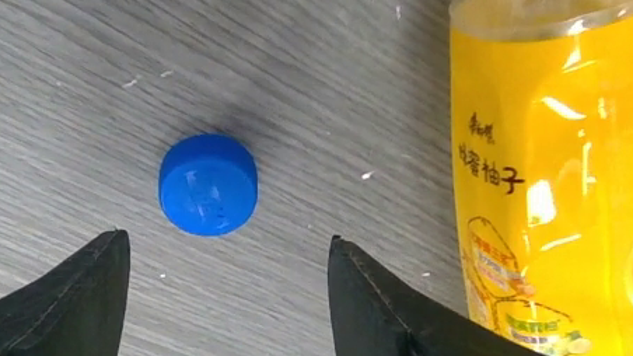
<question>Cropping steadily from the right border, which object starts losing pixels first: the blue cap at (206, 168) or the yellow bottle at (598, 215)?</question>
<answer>The yellow bottle</answer>
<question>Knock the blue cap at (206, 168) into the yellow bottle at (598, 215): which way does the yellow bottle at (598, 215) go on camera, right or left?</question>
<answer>Right</answer>
